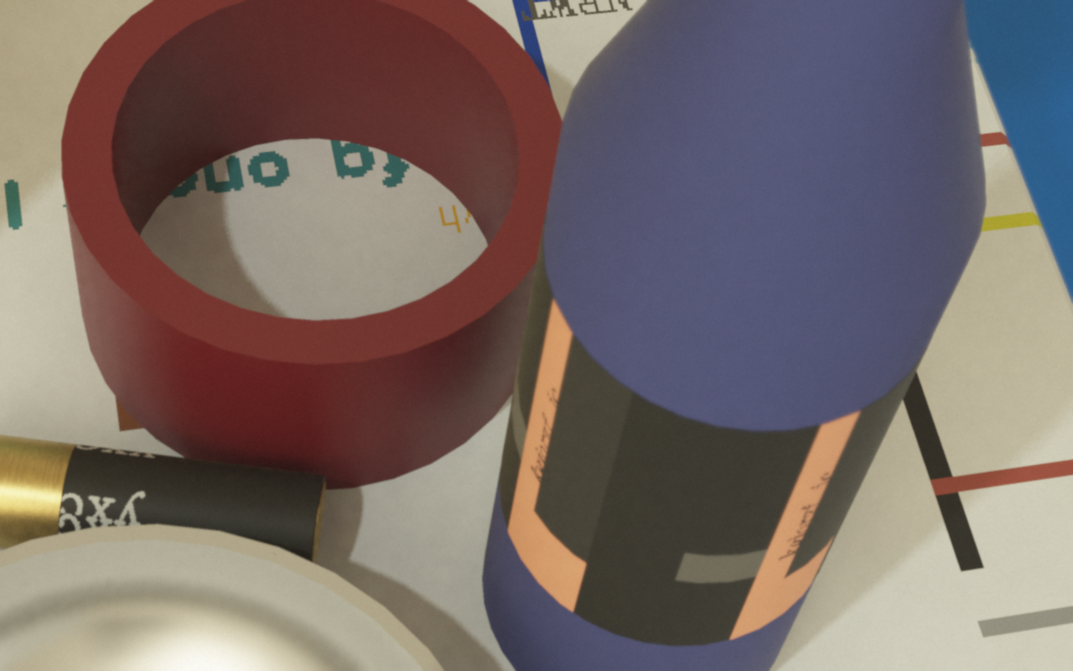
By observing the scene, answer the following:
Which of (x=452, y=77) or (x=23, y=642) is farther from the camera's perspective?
(x=452, y=77)

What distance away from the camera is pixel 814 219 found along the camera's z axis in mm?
273

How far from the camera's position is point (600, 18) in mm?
492

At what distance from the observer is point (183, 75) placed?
429mm

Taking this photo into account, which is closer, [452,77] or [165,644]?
[165,644]

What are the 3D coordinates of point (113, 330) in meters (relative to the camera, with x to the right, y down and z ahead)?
(-0.079, -0.001, 0.403)

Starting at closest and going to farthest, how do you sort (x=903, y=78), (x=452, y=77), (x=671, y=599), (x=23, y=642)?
(x=903, y=78) < (x=671, y=599) < (x=23, y=642) < (x=452, y=77)

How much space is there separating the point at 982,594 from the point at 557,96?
0.143 meters

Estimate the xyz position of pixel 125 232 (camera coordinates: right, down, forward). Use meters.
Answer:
(-0.074, -0.019, 0.392)

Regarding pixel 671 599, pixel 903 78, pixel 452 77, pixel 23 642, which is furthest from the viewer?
pixel 452 77

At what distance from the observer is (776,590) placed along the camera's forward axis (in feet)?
1.178

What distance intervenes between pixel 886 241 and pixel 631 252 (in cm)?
3.3

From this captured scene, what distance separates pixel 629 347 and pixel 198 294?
11.4 centimetres

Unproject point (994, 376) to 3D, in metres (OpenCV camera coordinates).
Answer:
(0.095, 0.008, 0.452)

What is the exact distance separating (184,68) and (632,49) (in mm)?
166

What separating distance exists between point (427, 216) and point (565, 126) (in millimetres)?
161

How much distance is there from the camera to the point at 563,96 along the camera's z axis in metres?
0.480

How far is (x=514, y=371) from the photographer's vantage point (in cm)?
42.9

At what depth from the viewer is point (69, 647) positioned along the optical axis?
0.386 meters

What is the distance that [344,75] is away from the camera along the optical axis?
44.8 cm

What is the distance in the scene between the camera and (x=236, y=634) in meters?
0.388

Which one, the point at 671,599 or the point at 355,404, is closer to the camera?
the point at 671,599

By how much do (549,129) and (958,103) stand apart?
0.486 feet
